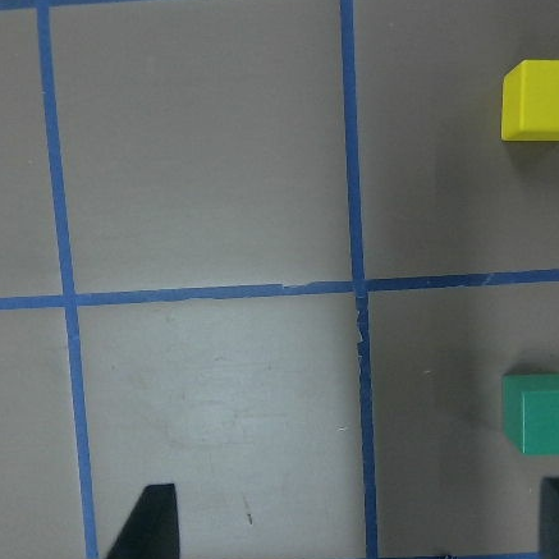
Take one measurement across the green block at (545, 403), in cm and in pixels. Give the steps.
Actual span ≈ 6.1 cm
Endpoints: (545, 375), (545, 454)
Span in pixels = 454 − 375 = 79 px
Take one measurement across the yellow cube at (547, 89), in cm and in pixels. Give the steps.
Actual span ≈ 5.5 cm
Endpoints: (547, 60), (547, 140)
Span in pixels = 140 − 60 = 80 px
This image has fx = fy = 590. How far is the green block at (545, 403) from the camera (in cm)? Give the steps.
Distance = focal length × actual span / span in pixels = 590 × 6.1 / 79 = 45.6 cm
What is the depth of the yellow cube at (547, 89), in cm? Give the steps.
Distance = focal length × actual span / span in pixels = 590 × 5.5 / 80 = 40.6 cm
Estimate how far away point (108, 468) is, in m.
0.502
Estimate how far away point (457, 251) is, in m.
0.477
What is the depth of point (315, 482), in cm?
49.9
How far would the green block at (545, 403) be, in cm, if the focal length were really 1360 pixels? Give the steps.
Distance = focal length × actual span / span in pixels = 1360 × 6.1 / 79 = 105.0 cm
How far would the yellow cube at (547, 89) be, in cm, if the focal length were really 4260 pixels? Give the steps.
Distance = focal length × actual span / span in pixels = 4260 × 5.5 / 80 = 292.9 cm
